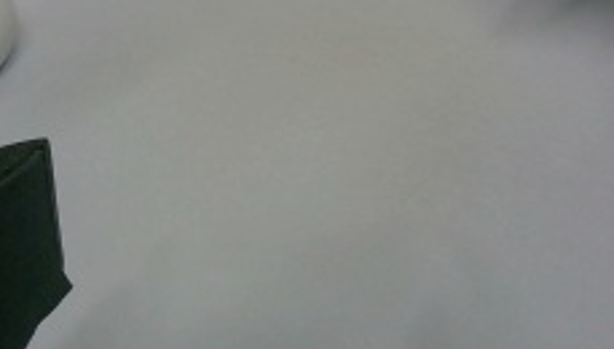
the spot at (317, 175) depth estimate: 0.229 m
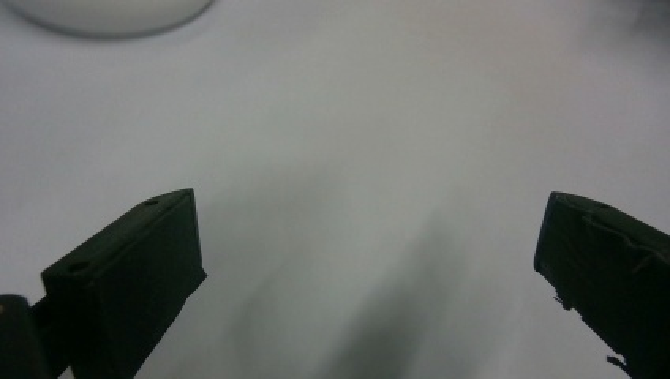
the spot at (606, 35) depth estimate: 0.259 m
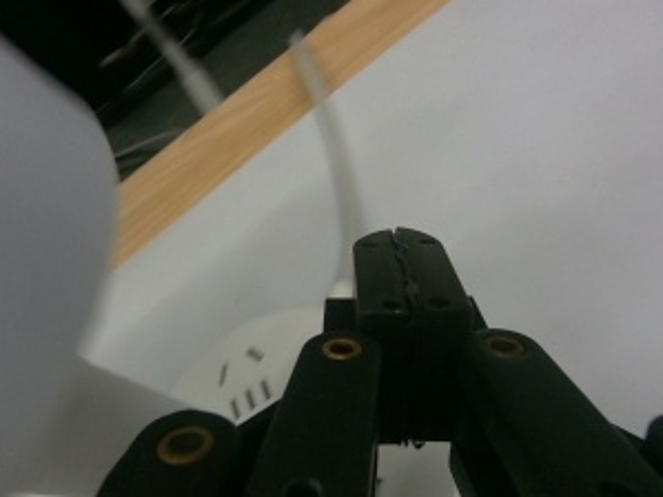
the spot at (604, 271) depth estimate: 0.169 m
